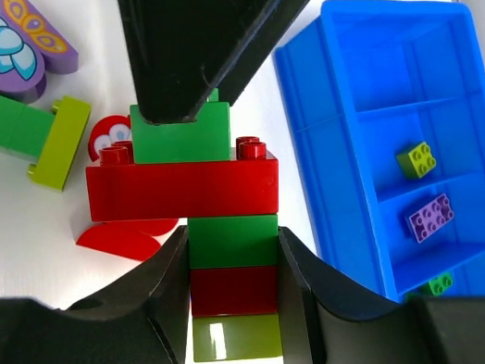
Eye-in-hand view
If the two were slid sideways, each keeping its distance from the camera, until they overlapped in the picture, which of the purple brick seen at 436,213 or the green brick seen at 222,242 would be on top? the green brick
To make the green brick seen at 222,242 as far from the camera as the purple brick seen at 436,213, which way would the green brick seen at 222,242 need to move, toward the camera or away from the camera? away from the camera
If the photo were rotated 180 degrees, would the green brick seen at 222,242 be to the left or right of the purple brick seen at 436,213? right
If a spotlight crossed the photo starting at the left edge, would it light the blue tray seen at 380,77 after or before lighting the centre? after
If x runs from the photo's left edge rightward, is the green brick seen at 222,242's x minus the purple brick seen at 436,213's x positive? no
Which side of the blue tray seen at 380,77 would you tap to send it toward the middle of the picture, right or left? right
